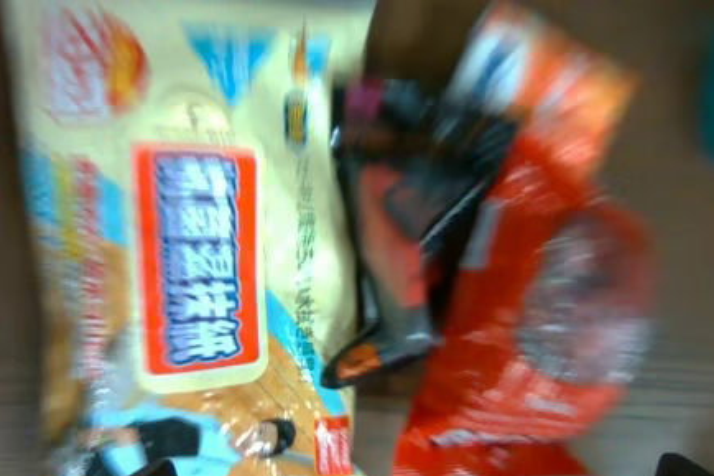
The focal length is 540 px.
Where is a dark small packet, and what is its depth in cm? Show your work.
Location: (421, 149)
Edges: (415, 358), (425, 93)
Size in the image = sqrt((425 - 415)**2 + (358 - 93)**2) = 265 px
True size ~ 11.3 cm
Distance from the camera = focal length * true size / size in the image = 540 * 11.3 / 265 = 23.0 cm
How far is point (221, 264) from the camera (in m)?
0.21
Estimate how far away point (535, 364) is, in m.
0.23
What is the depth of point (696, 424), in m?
0.32
